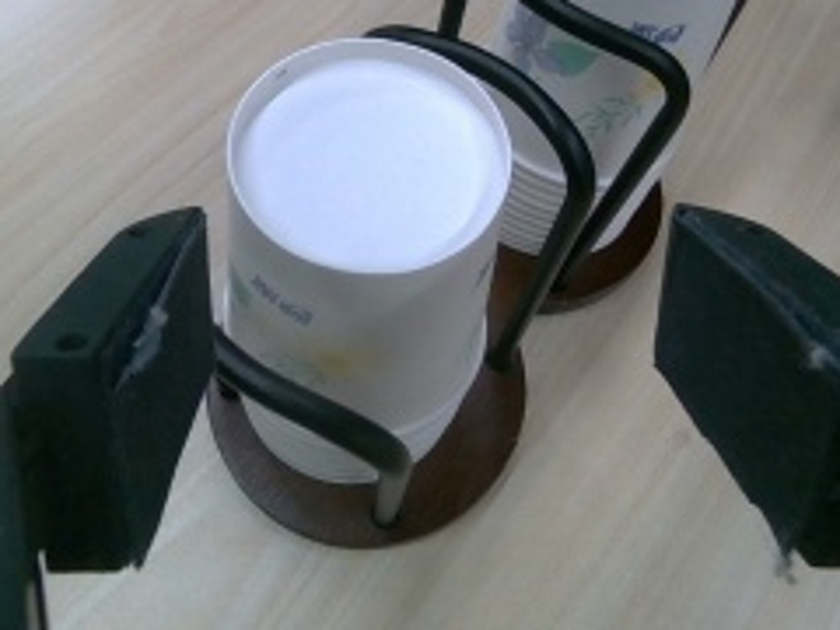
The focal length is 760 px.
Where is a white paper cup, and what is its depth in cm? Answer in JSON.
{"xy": [372, 155], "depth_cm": 15.3}
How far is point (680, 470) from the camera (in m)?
0.26
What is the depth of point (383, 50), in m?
0.16
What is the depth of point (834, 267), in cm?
29.9
